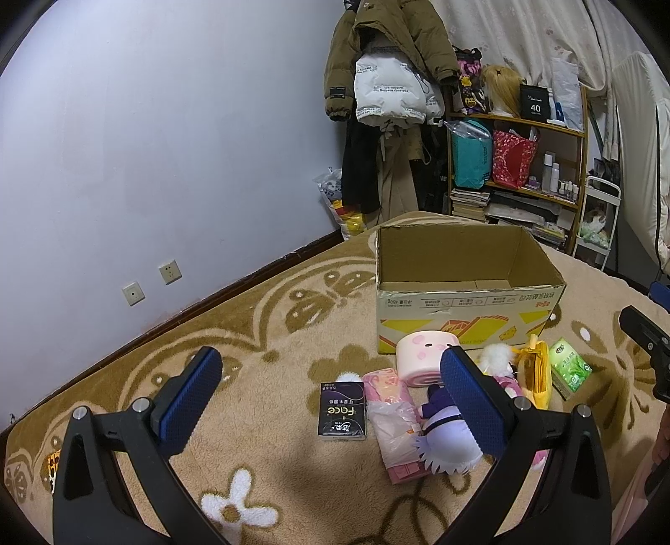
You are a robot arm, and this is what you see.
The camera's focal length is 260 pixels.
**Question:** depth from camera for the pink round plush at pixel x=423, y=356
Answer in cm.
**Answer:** 25.8

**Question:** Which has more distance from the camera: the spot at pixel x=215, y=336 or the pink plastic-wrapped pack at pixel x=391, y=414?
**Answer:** spot at pixel x=215, y=336

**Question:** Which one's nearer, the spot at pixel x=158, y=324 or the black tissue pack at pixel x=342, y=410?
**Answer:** black tissue pack at pixel x=342, y=410

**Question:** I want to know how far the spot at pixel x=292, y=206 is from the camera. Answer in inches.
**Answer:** 51.7

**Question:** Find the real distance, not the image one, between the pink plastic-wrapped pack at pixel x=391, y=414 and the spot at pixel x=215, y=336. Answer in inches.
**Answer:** 12.1

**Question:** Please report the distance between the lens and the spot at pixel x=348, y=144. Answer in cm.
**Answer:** 115.0

